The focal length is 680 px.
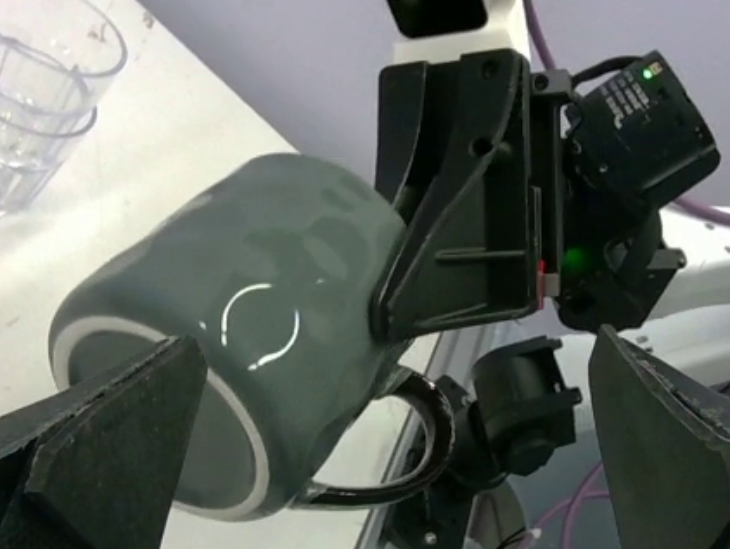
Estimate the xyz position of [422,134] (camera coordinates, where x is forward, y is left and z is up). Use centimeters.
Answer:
(25.4, -2.2, 5.3)

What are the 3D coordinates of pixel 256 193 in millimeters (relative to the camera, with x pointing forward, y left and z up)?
(205, 32, 24)

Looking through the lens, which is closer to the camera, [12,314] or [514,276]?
[514,276]

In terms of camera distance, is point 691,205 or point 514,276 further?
point 691,205

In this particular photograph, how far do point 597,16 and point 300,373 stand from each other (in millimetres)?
608

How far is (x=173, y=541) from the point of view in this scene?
0.411 metres

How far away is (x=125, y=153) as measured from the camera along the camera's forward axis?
0.590 meters

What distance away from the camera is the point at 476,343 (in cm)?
74.4

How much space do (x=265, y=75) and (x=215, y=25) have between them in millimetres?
78

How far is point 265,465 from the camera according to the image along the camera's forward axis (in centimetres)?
17.9

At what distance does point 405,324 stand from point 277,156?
2.77 inches

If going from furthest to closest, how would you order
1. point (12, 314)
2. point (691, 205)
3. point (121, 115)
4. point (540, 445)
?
point (121, 115) > point (540, 445) > point (12, 314) > point (691, 205)

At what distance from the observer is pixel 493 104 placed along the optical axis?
0.241 metres

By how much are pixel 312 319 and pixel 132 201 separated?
41.8 centimetres

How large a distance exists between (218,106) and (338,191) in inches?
21.77

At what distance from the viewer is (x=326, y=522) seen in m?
0.486

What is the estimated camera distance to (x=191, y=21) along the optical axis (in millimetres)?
792

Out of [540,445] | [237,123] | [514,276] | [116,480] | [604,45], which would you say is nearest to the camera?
[116,480]

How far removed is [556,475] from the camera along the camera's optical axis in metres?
0.695

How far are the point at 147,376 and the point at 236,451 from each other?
0.202 feet

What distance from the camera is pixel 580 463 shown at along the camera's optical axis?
740 mm

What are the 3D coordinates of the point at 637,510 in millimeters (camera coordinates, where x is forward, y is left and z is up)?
(112, -47, -40)
